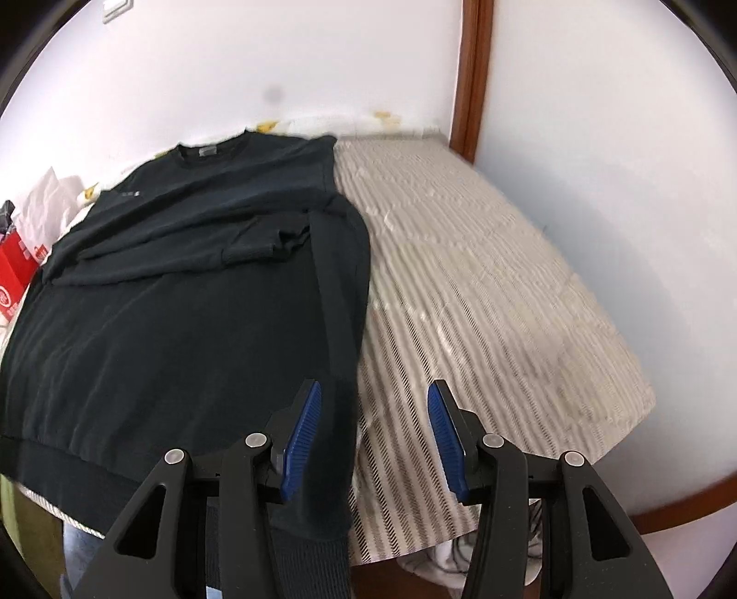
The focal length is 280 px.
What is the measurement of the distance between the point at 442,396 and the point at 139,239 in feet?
1.185

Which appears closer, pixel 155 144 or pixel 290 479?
pixel 290 479

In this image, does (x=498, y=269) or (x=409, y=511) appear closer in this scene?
(x=409, y=511)

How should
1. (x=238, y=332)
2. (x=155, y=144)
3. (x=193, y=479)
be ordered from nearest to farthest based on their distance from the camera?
(x=193, y=479) < (x=238, y=332) < (x=155, y=144)

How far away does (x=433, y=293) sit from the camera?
0.224 meters

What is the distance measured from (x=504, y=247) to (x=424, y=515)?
0.260 meters

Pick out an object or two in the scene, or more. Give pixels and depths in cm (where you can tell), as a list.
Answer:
- hem (313,563)
- striped mattress (484,286): 23.4 cm

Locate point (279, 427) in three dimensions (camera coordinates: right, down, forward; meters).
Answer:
(-0.029, 0.035, 0.080)

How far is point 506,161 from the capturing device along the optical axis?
0.489 metres

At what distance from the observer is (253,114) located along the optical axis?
462mm

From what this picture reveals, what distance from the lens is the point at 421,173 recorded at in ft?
1.293

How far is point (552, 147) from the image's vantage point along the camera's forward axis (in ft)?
1.165

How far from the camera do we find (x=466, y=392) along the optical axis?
16.9 cm

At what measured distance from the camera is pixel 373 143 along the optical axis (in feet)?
1.611

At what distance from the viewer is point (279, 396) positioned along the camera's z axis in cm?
15.7

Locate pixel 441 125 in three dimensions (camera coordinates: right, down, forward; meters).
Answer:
(0.166, -0.457, 0.568)

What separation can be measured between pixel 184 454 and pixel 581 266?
51.7 centimetres

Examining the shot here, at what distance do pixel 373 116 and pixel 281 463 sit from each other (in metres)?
0.635
